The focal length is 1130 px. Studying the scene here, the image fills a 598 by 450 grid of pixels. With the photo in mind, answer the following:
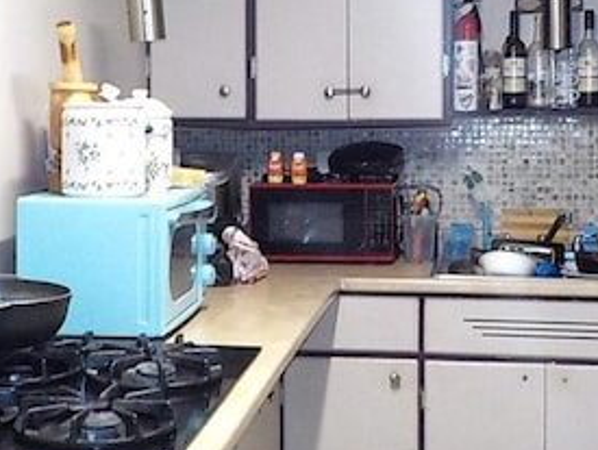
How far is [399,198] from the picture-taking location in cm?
367

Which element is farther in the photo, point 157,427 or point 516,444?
point 516,444

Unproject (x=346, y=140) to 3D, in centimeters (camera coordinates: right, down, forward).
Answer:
(16, -28, 376)

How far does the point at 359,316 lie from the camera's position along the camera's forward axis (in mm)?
3225

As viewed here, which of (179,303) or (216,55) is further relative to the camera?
(216,55)

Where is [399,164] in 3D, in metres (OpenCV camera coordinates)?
(0.32, -0.19, 3.58)

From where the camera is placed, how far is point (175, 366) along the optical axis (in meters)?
2.02

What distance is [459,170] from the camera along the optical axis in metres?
3.70

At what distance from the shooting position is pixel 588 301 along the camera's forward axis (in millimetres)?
3134

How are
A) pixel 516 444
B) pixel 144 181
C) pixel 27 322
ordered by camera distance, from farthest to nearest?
pixel 516 444 > pixel 144 181 > pixel 27 322

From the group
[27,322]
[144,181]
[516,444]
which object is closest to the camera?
[27,322]

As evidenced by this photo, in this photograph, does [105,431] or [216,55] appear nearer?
[105,431]

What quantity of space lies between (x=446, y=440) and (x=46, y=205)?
145 centimetres

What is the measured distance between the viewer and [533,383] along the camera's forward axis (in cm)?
318

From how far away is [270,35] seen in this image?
3.44 m

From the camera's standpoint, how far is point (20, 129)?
260cm

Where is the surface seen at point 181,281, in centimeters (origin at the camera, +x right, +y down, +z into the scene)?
(-26, 12, 250)

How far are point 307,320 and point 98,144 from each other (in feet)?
2.06

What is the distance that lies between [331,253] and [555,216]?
0.73 meters

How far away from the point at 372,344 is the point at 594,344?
613 millimetres

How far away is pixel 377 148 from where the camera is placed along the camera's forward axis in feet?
11.6

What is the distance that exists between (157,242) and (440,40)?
1.39m

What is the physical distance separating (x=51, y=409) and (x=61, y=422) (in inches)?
1.7
